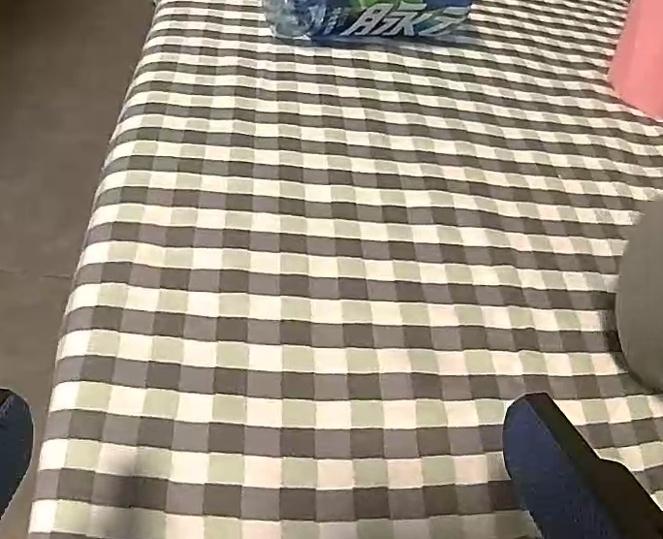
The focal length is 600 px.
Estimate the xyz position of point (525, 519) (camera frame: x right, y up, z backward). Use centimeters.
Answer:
(5.7, -7.2, -15.6)

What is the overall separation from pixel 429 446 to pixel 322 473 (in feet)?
0.108

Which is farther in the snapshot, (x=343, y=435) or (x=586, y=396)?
(x=586, y=396)

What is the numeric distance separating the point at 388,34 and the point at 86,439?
269 mm

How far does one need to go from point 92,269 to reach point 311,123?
0.119 m

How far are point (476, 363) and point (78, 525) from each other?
0.426 feet

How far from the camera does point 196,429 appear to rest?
16.2 centimetres

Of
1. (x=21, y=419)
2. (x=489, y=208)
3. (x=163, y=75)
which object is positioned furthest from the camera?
(x=163, y=75)

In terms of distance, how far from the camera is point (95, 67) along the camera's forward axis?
3.760 feet

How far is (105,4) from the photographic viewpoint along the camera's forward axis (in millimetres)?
1348

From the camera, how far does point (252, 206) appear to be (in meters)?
0.221

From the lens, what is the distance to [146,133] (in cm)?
24.0

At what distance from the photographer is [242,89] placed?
0.887 ft

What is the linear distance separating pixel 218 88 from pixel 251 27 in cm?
7.0

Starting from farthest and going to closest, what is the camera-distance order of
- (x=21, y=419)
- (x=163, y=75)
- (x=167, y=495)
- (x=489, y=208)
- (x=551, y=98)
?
(x=551, y=98), (x=163, y=75), (x=489, y=208), (x=167, y=495), (x=21, y=419)

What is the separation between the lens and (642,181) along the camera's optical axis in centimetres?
27.3

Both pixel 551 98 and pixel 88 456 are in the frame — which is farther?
pixel 551 98

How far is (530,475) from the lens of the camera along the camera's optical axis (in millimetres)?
103

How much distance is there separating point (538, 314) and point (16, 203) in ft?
2.921

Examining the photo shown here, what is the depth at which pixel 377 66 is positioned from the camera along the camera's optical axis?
303mm

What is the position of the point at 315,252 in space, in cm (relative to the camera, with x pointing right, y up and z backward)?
(-0.6, 0.6, -21.1)

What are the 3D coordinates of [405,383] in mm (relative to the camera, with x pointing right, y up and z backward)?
(23, -35, -182)

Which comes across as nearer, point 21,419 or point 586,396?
point 21,419
